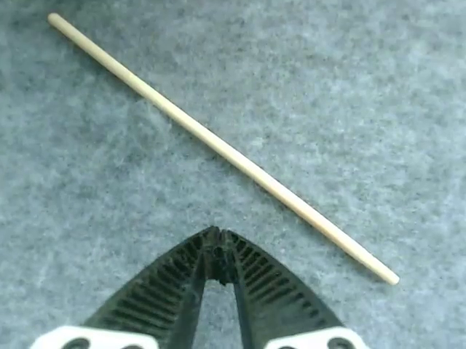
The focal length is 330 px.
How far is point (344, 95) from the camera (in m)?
0.147
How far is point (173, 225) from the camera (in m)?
0.141
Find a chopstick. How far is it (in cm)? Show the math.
Pixel: (218, 145)
Edges: (49, 15), (397, 282)
Size in pixels = sqrt((397 - 49)^2 + (282 - 15)^2) = 439 px
Physical size ≈ 19.7 cm
Distance from the camera = focal length * physical size / size in pixels = 330 * 19.7 / 439 = 14.8 cm
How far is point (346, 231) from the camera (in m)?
0.137
